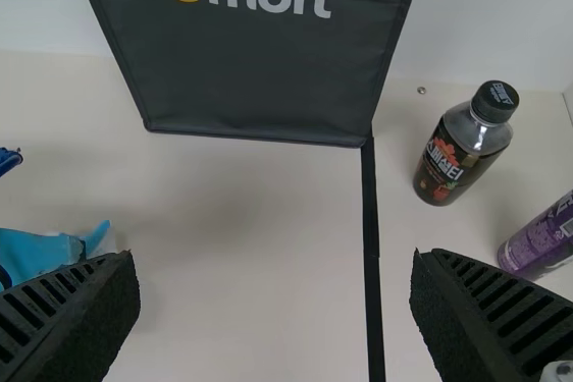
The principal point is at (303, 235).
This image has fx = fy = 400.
Prompt: From the gripper camera's point of view, where exactly is the bottle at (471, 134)? Please answer with x, y, z in cm using the axes x right, y down, z forward.
Response: (17.0, -10.2, 40.3)

